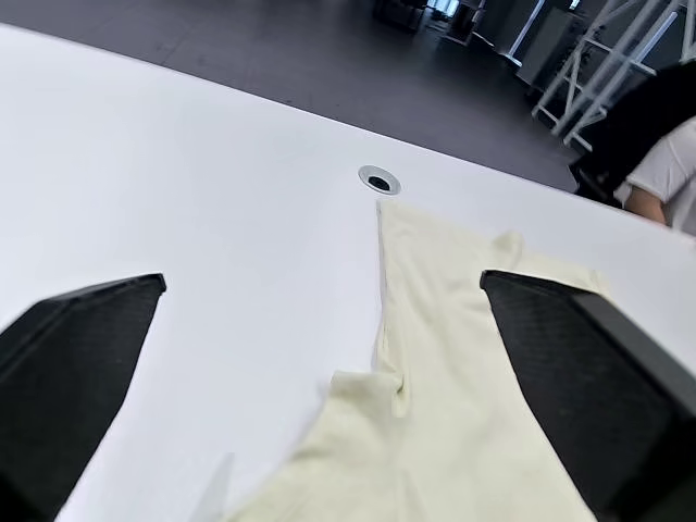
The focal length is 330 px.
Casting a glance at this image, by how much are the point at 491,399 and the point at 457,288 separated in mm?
122

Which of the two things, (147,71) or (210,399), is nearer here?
(210,399)

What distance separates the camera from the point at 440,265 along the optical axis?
371 millimetres

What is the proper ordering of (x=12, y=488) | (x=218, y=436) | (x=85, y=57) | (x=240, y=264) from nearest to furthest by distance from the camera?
(x=12, y=488), (x=218, y=436), (x=240, y=264), (x=85, y=57)

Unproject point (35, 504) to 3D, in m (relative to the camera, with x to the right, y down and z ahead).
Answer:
(-0.051, 0.038, 0.052)

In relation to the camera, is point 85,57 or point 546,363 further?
point 85,57

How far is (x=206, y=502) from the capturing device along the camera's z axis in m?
0.16

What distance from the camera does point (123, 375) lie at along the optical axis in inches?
3.18

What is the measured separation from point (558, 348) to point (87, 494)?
7.56 inches

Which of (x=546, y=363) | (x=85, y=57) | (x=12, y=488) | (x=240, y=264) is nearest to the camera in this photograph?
(x=12, y=488)

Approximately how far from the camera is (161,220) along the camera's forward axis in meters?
0.27

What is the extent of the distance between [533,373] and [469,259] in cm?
34.7

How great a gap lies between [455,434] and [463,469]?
0.071ft

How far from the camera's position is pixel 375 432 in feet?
0.69

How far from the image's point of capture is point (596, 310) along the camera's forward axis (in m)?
0.06

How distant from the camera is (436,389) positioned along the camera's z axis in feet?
0.83

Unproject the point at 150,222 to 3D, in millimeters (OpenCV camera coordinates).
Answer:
(-156, -43, 261)

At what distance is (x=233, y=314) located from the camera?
232 millimetres

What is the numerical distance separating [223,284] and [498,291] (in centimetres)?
20.5

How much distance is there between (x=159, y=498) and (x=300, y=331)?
4.80 inches

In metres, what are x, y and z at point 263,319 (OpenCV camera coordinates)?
(-0.061, 0.031, 0.238)

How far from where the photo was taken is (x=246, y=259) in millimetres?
271
